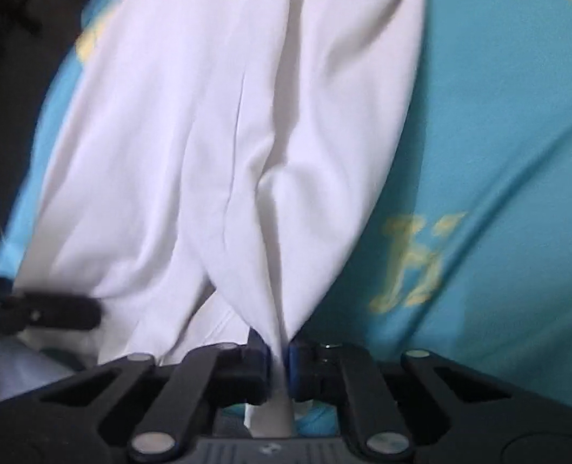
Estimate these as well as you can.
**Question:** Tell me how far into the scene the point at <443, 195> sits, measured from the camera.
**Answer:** 17.9 centimeters

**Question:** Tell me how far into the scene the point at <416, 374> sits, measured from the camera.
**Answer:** 8.3 centimeters

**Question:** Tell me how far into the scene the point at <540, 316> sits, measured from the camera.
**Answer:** 14.7 centimeters

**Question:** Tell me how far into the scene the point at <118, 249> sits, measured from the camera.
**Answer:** 18.2 centimeters

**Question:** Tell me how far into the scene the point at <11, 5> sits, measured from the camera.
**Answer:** 105.1 centimeters

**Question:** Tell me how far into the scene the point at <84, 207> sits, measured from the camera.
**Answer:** 22.9 centimeters

